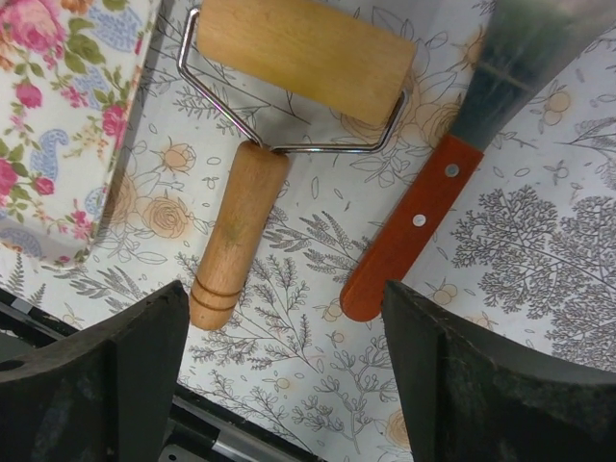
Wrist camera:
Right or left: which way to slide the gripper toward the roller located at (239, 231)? left
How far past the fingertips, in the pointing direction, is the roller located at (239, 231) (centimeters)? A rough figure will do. 6
